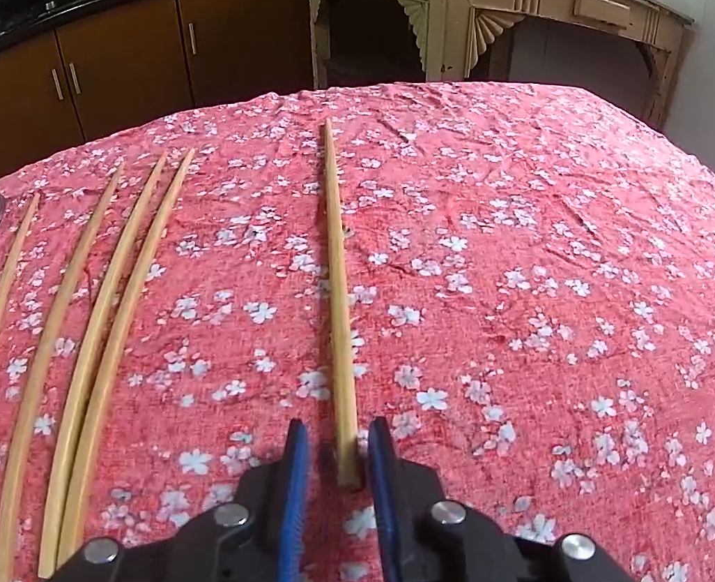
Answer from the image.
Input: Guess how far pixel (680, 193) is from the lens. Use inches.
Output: Around 11 inches.
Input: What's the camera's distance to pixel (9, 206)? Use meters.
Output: Looks like 0.23 meters.
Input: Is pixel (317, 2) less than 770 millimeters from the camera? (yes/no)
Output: No.
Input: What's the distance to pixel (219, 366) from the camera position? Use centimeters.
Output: Estimated at 14 centimeters.
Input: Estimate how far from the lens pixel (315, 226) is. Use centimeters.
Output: Around 20 centimeters.
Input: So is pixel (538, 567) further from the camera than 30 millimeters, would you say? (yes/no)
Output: Yes.
